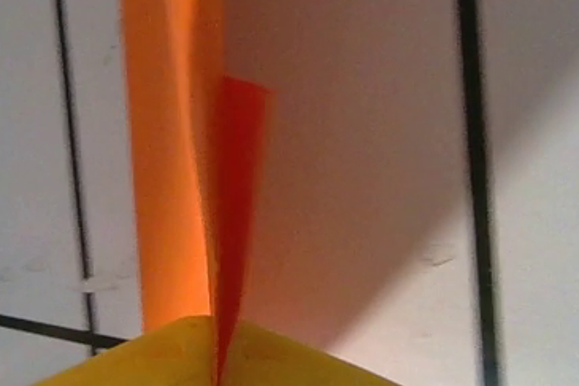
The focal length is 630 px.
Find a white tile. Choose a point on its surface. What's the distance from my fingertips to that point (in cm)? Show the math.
Where the fingertips would meet: pixel (208, 351), depth ≈ 9.4 cm
White tile: pixel (340, 16), depth ≈ 12.4 cm
Forward = object depth − fingertip depth = 12.4 − 9.4 = 3.0 cm
Right of the fingertips ≈ 2.7 cm
Down from the fingertips ≈ -5.5 cm
Distance = √(forward² + right² + down²) = √(3.0² + 2.7² + (-5.5)²) = 6.8 cm
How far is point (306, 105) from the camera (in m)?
0.13
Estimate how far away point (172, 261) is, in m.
0.15
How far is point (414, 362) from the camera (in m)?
0.12
